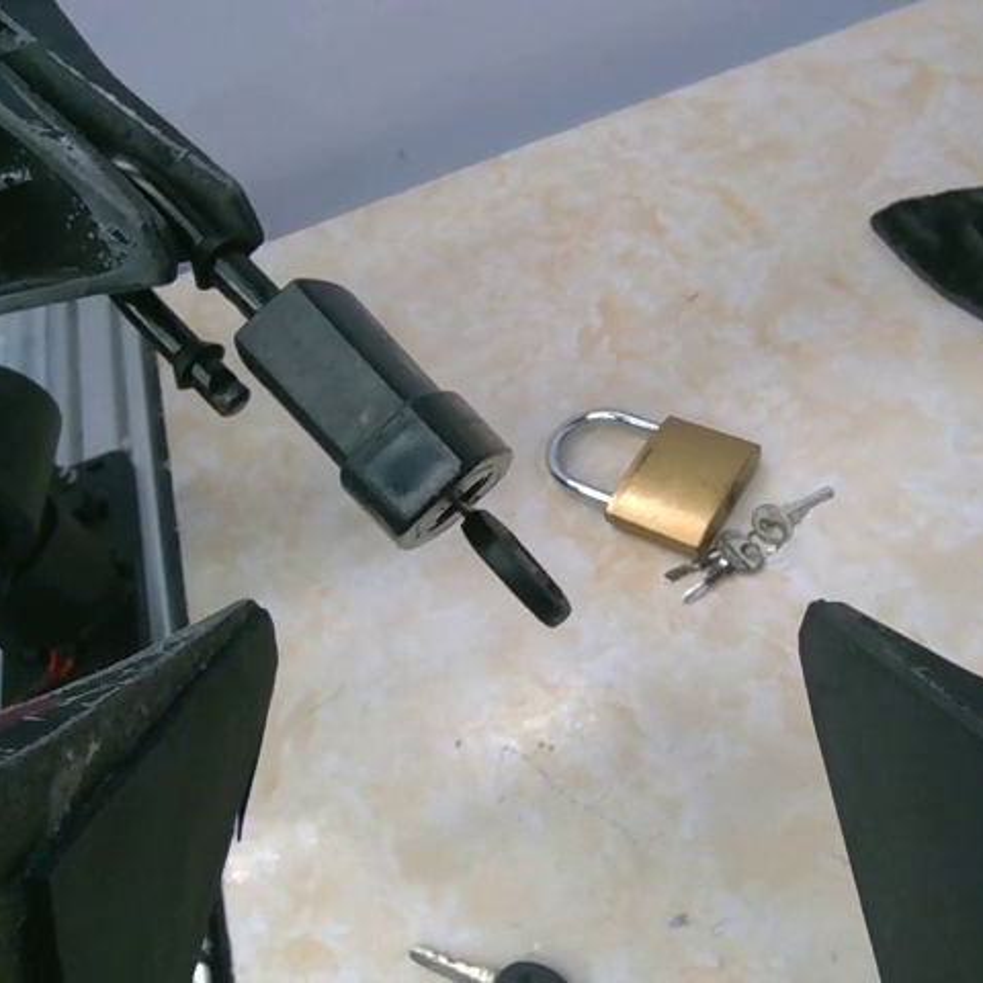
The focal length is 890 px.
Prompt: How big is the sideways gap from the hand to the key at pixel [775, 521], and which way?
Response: right: 0.101 m

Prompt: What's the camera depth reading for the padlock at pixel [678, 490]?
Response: 0.414 m

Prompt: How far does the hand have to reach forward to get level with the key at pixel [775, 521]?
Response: 0.177 m

